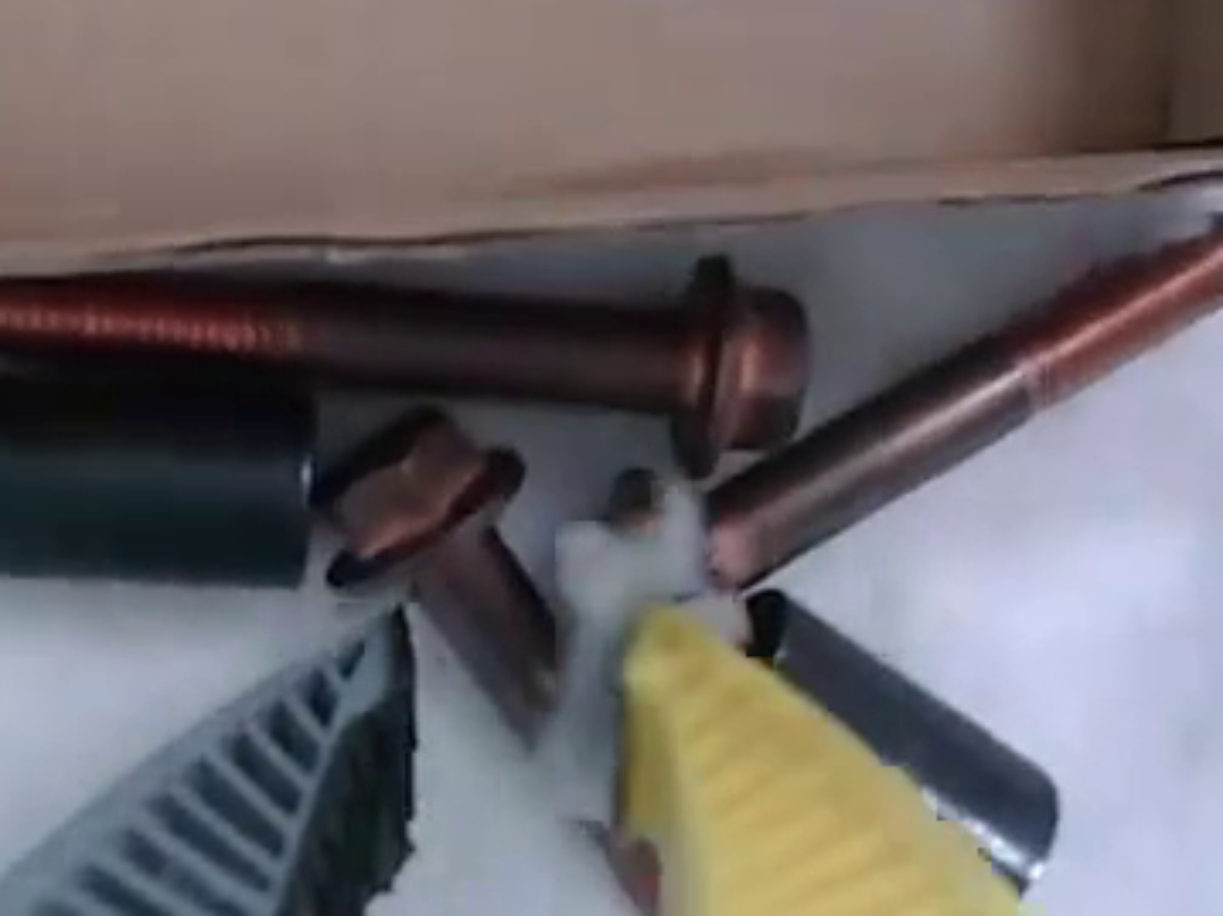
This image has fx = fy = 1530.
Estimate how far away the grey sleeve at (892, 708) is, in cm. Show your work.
Real span ≈ 3.8 cm
Edge pixels: (758, 593), (1050, 844)
Apparent span = sqrt((1050 - 758)^2 + (844 - 593)^2) = 385 px
Depth = focal length * real span / apparent span = 1530 * 3.8 / 385 = 15.1 cm
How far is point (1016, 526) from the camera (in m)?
0.17
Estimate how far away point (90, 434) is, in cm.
14.2
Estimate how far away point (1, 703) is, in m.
0.15
